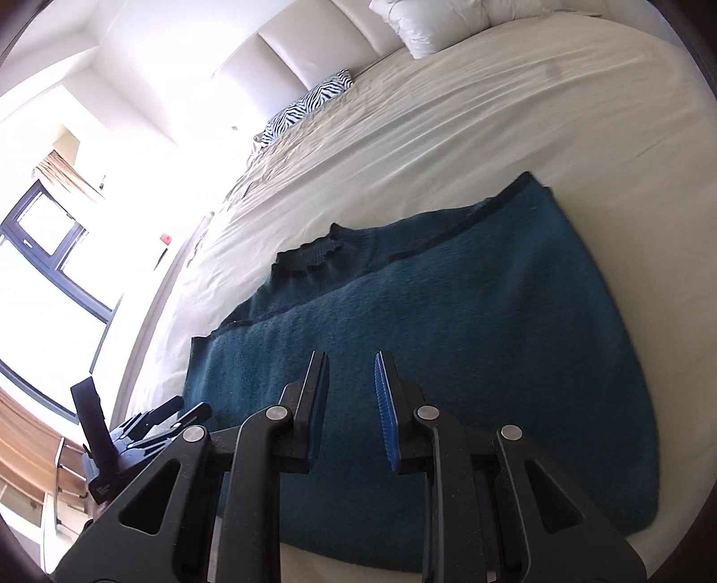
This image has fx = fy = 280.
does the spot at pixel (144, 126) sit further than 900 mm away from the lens Yes.
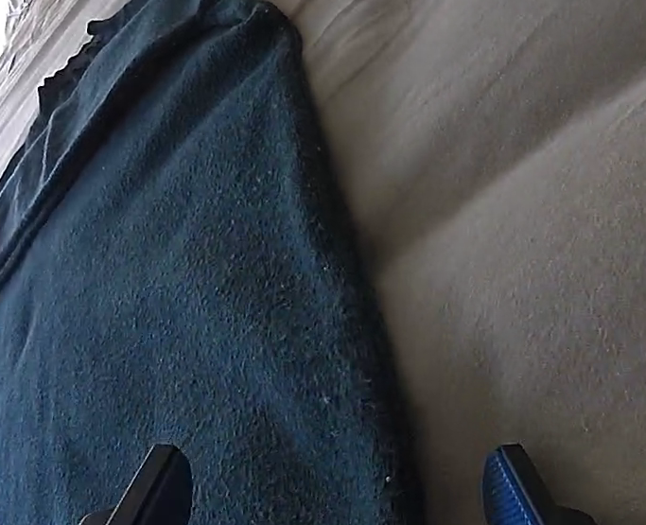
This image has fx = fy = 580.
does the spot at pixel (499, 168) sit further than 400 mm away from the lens No.
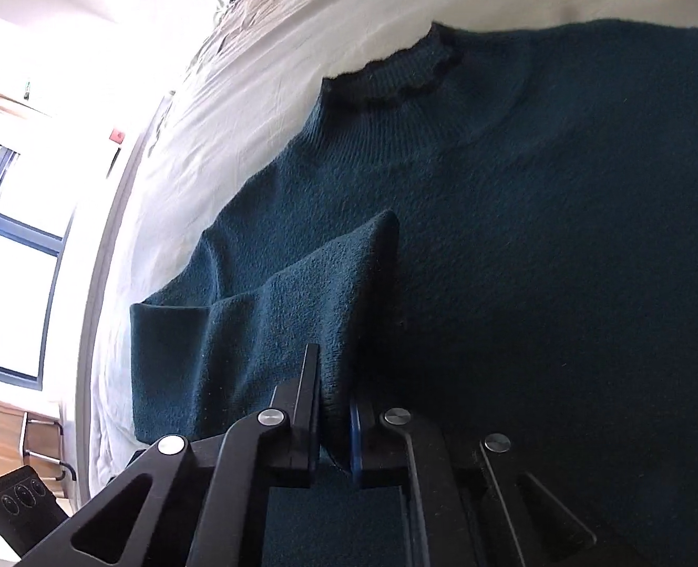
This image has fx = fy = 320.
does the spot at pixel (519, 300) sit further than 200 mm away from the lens No.
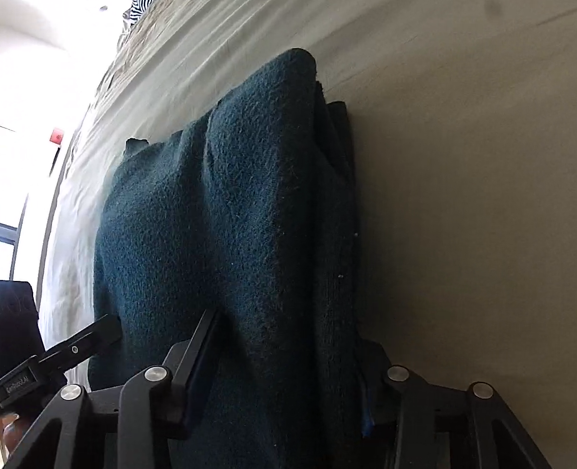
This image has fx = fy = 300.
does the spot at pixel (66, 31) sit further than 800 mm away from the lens Yes.
